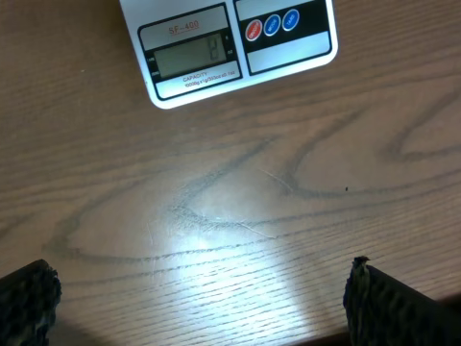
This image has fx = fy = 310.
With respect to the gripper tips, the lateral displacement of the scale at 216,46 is 0.4in right.
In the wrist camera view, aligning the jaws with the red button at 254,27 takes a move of 1.5in right and 2.7in up.
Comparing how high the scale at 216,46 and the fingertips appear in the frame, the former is higher.
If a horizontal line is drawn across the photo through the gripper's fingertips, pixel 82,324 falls below it.
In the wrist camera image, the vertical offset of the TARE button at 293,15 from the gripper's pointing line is 3.0in up.
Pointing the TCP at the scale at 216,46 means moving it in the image up.
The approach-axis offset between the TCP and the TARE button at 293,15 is 7.5in.
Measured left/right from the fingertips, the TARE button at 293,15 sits 2.6in right.
